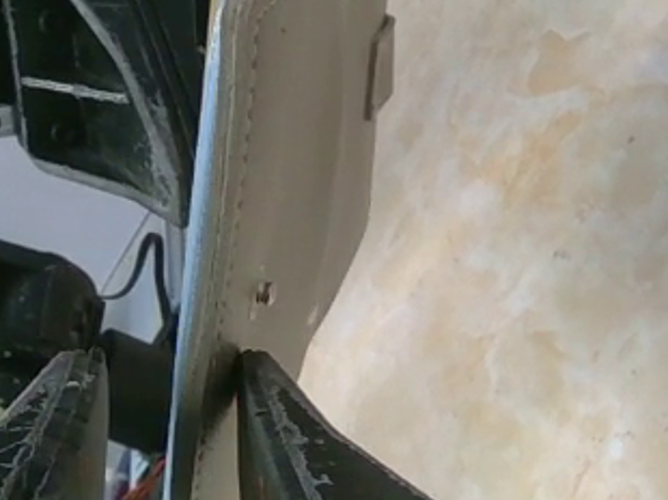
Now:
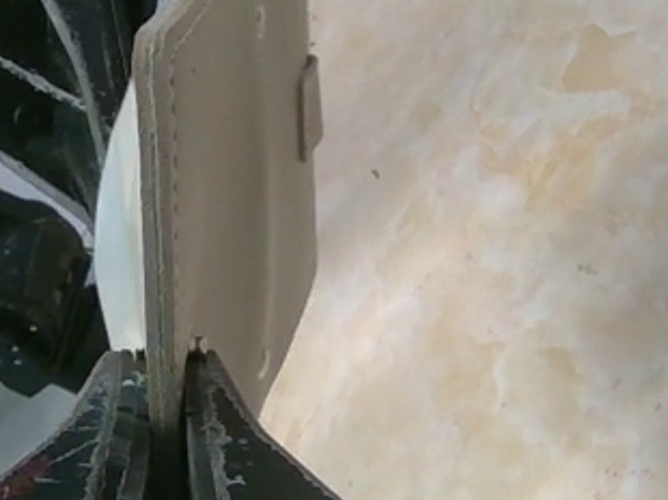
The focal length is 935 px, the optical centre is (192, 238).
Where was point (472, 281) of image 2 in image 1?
[461, 281]
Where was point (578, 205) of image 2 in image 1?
[550, 198]
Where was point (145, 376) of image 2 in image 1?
on the gripper
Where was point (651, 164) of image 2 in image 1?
[611, 151]
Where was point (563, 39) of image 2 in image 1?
[525, 48]
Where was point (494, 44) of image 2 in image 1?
[465, 61]
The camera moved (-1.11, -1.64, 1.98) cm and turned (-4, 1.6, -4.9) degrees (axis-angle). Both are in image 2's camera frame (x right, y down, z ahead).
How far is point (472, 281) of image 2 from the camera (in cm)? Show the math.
In image 1: (461, 281)
Lens distortion: small
With the camera's turn undone = (461, 281) rotated by (4, -1.6, 4.9) degrees = (431, 237)
Shift in y = 237 - 281 = -44 px
Pixels from centre = 237 - 238 = -1 px
Depth = (focal length * move down - pixels from centre * move ahead) / shift = (935 * (-1.64) - (-1) * 1.98) / (-44) = (-1533.4 - (-1.98)) / (-44) = -1531.42 / (-44) = 34.8 cm
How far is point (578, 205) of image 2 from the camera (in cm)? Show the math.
In image 1: (550, 198)
Lens distortion: small
With the camera's turn undone = (550, 198) rotated by (4, -1.6, 4.9) degrees = (527, 163)
Shift in x = 527 - 578 = -51 px
Pixels from centre = 527 - 192 = 335 px
Depth = (focal length * move right - pixels from centre * move ahead) / shift = (935 * (-1.11) - 335 * 1.98) / (-51) = (-1037.85 - 663.3) / (-51) = -1701.15 / (-51) = 33.4 cm
